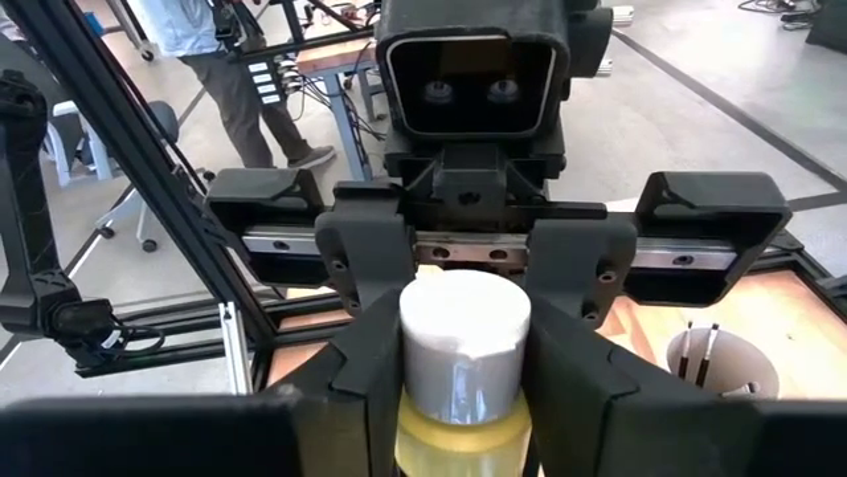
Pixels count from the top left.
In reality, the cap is 23 mm wide.
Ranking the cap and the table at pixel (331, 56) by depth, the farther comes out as the table.
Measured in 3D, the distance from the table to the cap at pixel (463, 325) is 1669 mm.
